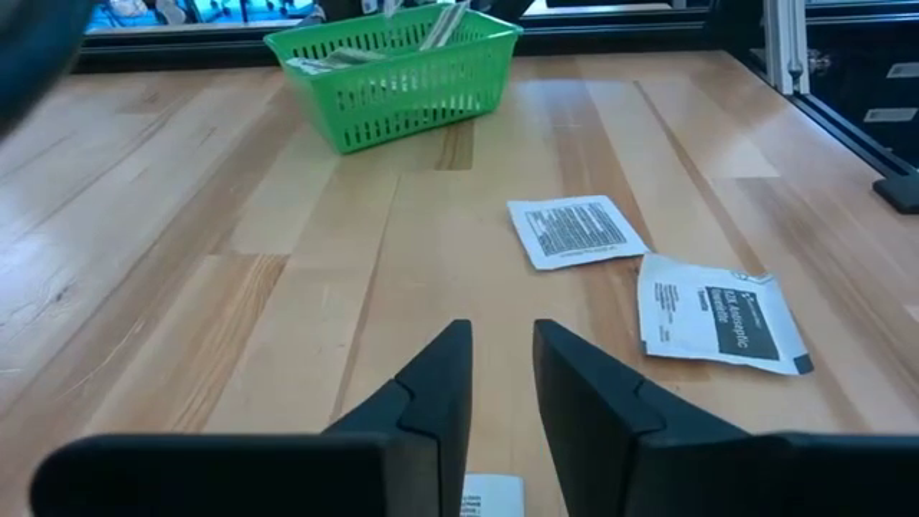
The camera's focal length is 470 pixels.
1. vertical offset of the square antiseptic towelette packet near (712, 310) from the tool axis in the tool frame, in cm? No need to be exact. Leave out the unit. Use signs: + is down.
3
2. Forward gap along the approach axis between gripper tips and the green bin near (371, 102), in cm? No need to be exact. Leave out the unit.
21
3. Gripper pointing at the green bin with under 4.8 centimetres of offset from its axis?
no
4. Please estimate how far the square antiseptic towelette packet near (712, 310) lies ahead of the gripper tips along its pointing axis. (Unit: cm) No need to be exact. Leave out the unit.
8
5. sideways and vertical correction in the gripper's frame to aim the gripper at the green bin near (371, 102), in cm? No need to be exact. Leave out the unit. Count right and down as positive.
[-7, -5]
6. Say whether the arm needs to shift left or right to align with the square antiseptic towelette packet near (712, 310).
right
